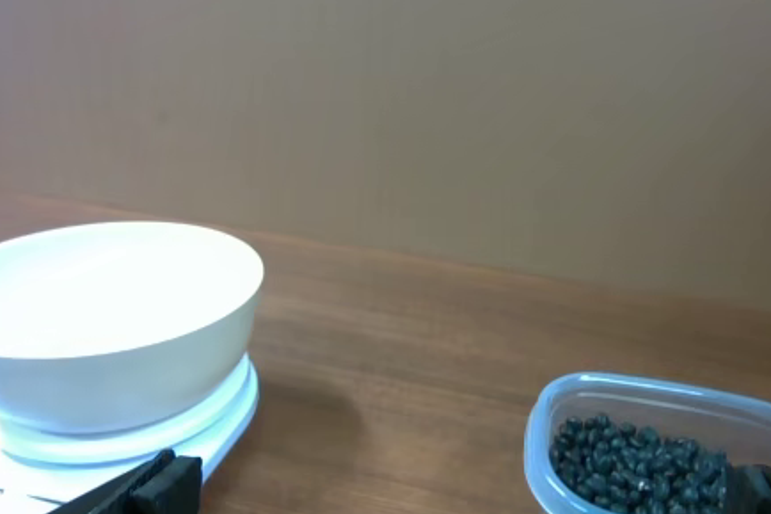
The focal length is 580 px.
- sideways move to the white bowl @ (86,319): 10 in to the left.
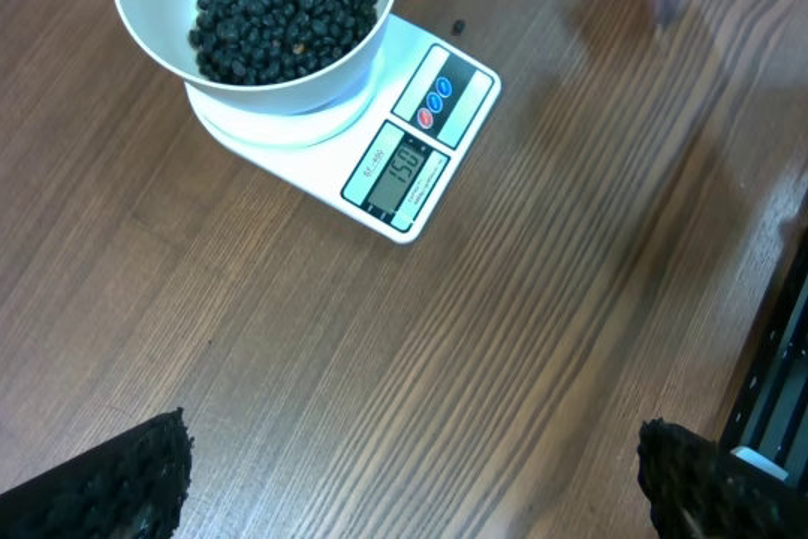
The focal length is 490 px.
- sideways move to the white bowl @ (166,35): 7 in to the left.
